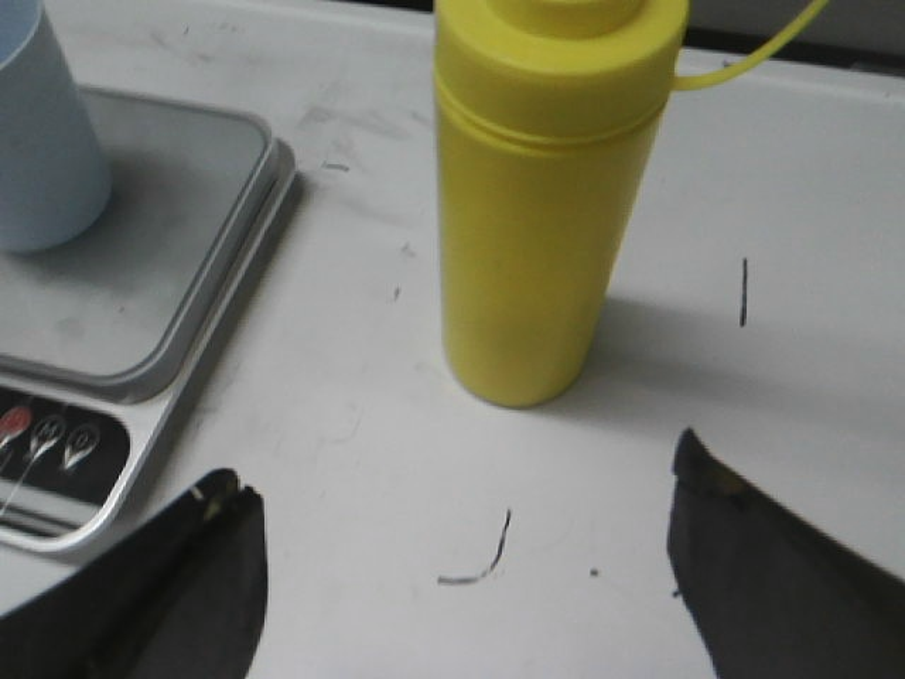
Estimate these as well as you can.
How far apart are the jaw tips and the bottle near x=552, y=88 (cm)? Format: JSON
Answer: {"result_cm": 9.5}
